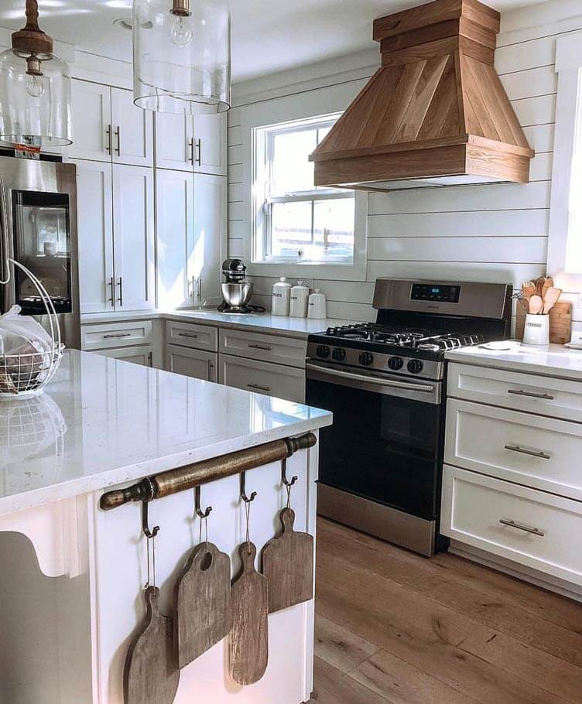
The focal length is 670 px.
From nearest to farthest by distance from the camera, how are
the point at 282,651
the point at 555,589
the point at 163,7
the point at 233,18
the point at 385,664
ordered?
the point at 163,7, the point at 282,651, the point at 385,664, the point at 555,589, the point at 233,18

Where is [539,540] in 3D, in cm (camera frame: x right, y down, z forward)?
(97, 73, 263)

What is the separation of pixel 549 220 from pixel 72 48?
9.15 feet

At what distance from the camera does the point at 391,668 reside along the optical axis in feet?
7.06

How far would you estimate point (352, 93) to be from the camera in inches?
153

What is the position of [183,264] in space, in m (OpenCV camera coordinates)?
(-0.74, -0.60, 4.62)

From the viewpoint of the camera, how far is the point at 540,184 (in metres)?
3.13

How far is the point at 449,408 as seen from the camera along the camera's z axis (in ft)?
9.38

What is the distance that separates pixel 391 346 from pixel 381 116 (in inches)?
43.6

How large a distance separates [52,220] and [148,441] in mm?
2538

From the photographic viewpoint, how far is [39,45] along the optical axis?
165cm

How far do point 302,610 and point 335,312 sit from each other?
248cm

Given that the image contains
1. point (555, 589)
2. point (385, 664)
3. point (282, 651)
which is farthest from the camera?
point (555, 589)

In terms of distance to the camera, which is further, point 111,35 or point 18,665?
point 111,35

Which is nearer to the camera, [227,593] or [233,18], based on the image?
[227,593]

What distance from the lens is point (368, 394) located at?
308 cm

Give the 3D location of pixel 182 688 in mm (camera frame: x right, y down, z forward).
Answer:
(-247, 767, 1533)

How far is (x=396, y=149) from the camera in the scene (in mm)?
3027

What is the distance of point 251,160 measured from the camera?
4.58 m

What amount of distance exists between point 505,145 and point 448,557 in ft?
5.98

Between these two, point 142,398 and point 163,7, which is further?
point 142,398

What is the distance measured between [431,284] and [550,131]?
0.90m

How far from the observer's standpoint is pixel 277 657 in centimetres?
178
